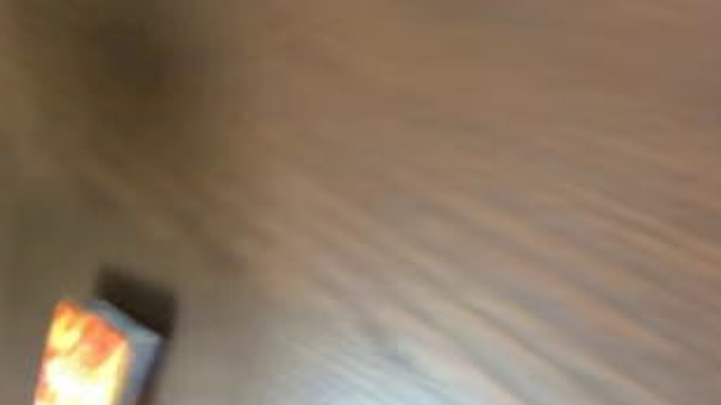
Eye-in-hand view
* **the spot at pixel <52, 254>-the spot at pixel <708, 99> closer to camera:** spot at pixel <708, 99>
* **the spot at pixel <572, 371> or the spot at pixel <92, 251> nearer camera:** spot at pixel <572, 371>
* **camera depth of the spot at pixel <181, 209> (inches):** 14.0
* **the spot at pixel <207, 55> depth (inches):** 13.9
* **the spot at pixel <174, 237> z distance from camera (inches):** 14.1
